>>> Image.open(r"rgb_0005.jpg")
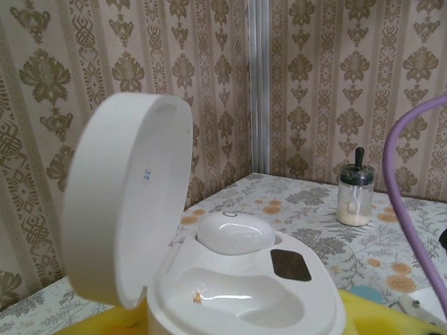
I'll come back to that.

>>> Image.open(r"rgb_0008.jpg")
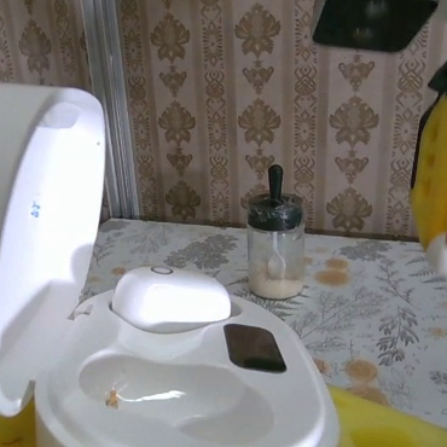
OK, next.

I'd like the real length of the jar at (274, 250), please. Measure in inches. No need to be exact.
6 inches
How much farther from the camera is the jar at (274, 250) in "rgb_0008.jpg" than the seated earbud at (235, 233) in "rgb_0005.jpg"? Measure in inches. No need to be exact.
17 inches
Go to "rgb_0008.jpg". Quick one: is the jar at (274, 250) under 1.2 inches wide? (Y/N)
N
